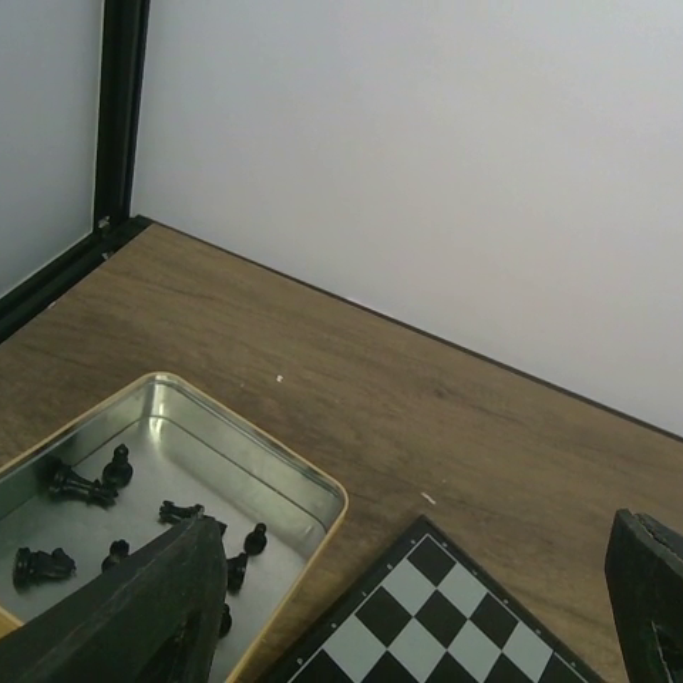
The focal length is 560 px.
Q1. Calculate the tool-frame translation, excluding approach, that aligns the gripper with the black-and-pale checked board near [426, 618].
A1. right: 0.8 centimetres, down: 27.3 centimetres

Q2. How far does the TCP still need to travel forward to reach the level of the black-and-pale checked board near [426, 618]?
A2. 20.8 centimetres

